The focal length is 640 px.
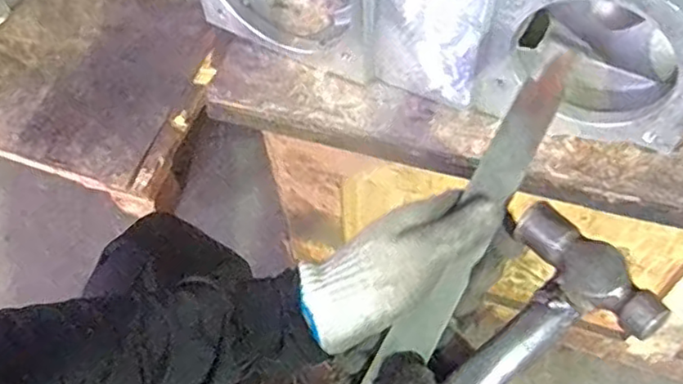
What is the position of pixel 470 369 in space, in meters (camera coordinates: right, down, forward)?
(0.071, 0.098, 0.350)

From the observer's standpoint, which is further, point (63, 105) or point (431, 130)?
point (63, 105)

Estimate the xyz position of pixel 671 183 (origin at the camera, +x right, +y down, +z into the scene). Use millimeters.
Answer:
(285, -7, 554)

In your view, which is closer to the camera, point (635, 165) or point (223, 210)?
point (635, 165)

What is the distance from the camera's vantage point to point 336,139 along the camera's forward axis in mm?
622

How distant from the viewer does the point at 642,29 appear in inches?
22.61

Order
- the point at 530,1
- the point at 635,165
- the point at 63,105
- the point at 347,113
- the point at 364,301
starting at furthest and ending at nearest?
the point at 63,105 → the point at 347,113 → the point at 635,165 → the point at 530,1 → the point at 364,301

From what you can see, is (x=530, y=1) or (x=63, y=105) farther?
(x=63, y=105)

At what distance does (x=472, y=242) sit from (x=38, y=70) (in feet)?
3.90

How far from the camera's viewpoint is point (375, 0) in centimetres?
55.0

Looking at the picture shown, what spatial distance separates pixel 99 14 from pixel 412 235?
123.2cm

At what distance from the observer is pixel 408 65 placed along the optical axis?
1.986 feet

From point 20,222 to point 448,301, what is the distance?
1090 mm

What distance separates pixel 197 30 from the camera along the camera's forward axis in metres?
1.32

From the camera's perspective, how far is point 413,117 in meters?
0.61

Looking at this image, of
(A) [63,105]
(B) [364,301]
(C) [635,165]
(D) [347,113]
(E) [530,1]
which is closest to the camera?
(B) [364,301]

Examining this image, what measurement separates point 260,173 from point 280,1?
1.860 ft

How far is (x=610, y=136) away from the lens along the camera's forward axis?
0.54 meters

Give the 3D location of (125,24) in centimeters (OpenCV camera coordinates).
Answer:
(-46.5, -36.2, 136.7)

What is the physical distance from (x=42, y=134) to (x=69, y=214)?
16.1cm

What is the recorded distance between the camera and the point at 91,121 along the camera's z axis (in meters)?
1.19

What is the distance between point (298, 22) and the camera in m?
0.70

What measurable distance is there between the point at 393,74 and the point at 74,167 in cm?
74.5
